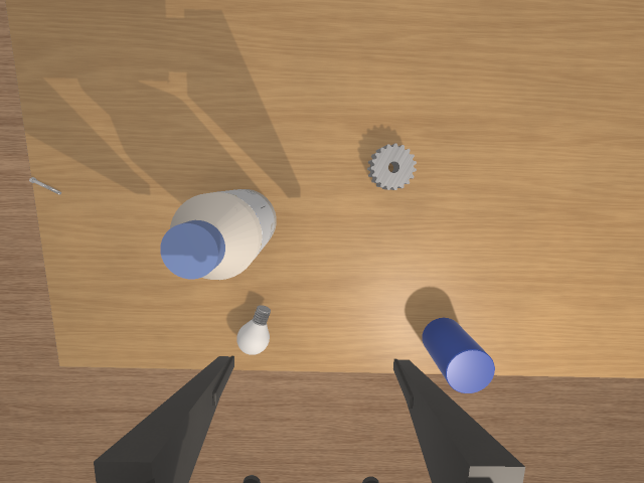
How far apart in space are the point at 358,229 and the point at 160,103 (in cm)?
20.7

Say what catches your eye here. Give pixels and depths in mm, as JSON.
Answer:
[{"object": "gear", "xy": [399, 167], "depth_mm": 260}, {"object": "cylinder", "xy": [458, 356], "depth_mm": 253}, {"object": "bolt", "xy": [43, 185], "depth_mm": 276}, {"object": "bulb", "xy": [255, 332], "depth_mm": 283}, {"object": "bottle", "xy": [217, 233], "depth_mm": 168}]

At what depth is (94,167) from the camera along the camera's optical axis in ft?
0.909

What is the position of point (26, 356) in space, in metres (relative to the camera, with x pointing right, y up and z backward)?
(-1.154, -0.450, -1.207)

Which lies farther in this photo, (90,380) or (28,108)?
(90,380)

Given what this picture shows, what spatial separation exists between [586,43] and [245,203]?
12.46 inches

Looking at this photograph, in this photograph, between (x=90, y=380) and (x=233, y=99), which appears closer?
(x=233, y=99)

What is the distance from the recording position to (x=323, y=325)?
310mm

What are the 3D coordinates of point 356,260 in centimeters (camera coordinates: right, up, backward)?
(3.3, -1.8, -29.8)

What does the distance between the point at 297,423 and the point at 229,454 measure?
32.4cm

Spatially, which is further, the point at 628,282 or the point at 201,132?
the point at 628,282

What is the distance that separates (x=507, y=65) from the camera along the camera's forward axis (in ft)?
0.872

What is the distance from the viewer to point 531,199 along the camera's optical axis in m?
0.289

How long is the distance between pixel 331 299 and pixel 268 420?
1212mm

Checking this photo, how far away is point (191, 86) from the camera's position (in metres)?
0.265

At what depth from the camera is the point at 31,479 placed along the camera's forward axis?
1.319 m

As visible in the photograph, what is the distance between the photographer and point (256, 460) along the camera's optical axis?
1.317 m

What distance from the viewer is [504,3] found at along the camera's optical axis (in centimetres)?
25.6
